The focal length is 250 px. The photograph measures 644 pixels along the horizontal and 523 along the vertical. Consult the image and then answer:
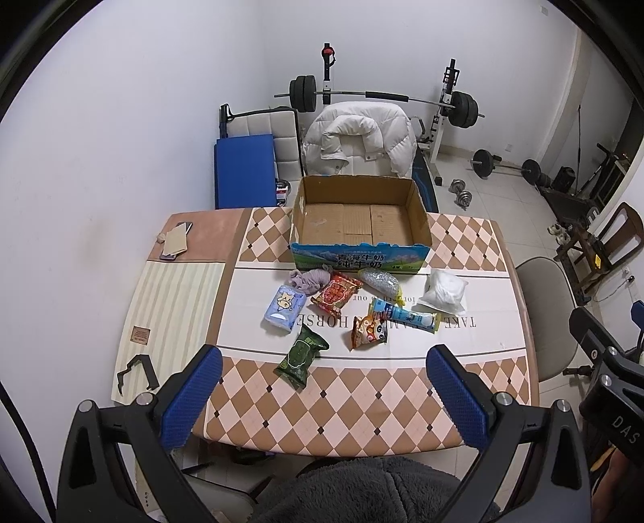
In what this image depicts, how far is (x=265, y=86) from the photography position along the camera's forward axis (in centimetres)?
150.4

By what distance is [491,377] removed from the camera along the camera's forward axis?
481 millimetres

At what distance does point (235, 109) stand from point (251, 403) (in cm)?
145.5

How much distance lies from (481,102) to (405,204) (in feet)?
6.27

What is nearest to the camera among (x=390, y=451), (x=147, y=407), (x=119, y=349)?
(x=147, y=407)

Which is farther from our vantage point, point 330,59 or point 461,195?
point 461,195

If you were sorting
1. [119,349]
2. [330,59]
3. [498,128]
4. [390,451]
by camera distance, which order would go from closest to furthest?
[390,451] → [119,349] → [330,59] → [498,128]

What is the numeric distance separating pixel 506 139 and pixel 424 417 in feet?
8.79

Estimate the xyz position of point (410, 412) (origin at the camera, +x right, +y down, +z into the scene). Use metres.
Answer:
(0.205, 0.323, 0.465)

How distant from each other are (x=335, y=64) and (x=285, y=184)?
1.23 metres

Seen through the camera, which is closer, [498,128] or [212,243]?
[212,243]

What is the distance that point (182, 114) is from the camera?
731mm

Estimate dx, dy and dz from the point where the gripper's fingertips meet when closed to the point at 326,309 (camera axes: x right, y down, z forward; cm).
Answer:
(1.5, 6.0, 46.5)

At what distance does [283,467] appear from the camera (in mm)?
837

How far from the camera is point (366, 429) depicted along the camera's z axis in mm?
454

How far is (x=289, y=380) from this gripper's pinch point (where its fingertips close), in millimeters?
445

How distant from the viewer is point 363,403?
0.48m

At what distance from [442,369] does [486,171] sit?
2465mm

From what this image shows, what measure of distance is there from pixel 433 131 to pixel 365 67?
0.82 meters

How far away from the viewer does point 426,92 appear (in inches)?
61.70

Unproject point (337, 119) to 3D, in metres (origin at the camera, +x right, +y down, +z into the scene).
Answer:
(0.084, -0.718, 1.017)

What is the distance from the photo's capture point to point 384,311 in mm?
575

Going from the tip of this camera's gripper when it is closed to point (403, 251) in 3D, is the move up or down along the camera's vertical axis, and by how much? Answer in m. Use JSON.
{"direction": "up", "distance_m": 0.079}

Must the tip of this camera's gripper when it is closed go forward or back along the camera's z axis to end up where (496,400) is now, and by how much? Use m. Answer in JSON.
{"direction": "back", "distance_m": 0.067}

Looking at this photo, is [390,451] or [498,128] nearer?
[390,451]

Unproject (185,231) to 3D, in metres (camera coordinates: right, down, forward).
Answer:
(-0.458, -0.130, 0.746)

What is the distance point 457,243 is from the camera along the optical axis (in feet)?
2.23
